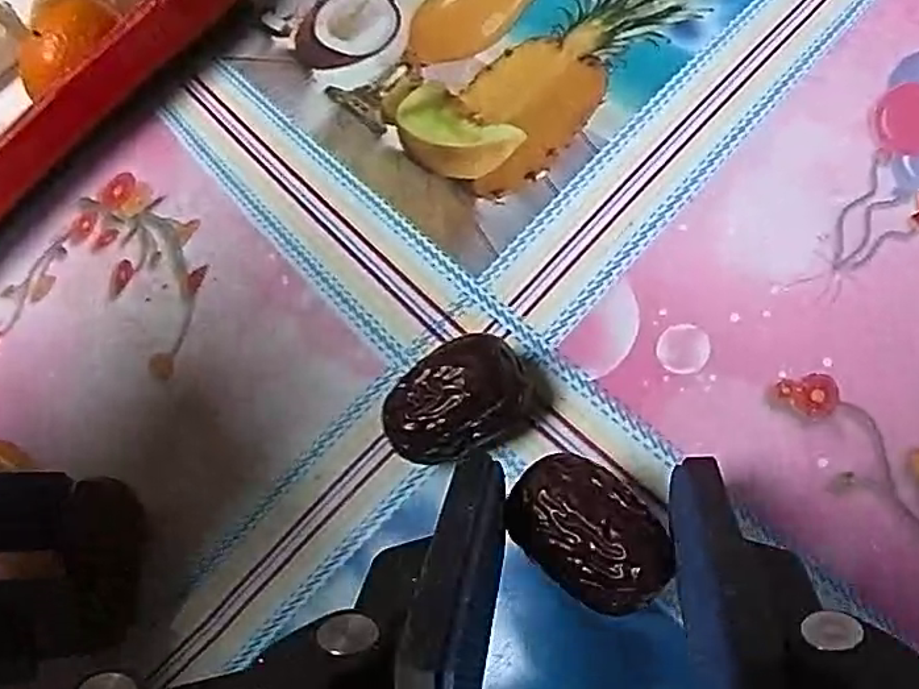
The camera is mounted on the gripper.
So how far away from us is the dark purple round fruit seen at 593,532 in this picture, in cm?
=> 12.0 cm.
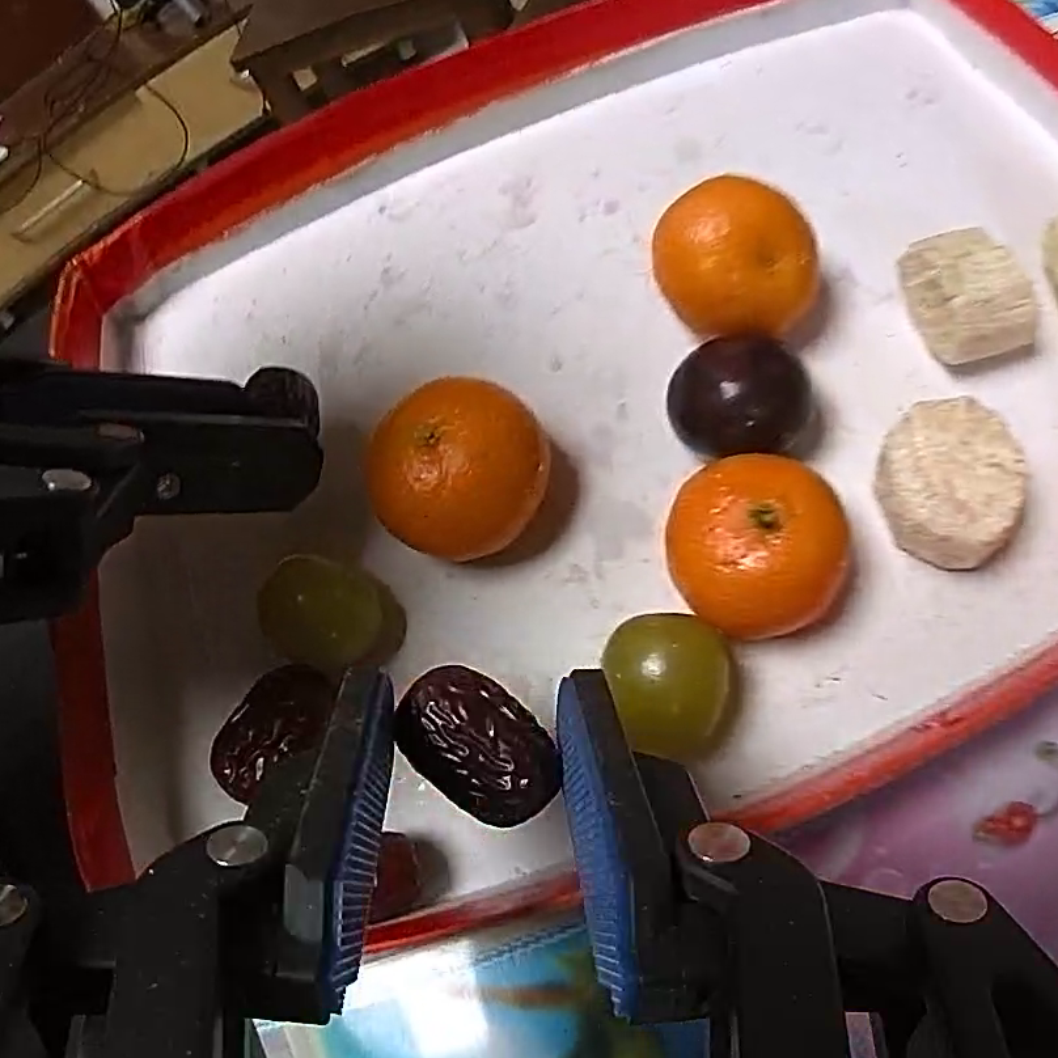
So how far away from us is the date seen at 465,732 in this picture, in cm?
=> 11.5 cm.
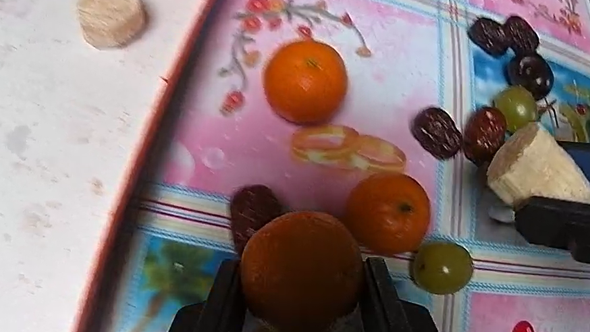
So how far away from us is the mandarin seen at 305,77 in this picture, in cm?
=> 16.5 cm.
